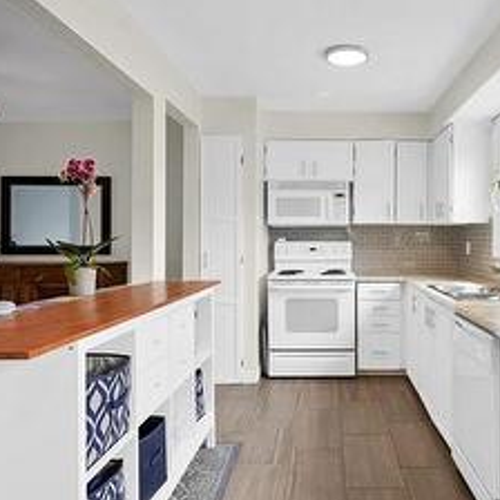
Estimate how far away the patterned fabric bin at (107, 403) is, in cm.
176.0
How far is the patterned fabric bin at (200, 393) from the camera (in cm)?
306.1
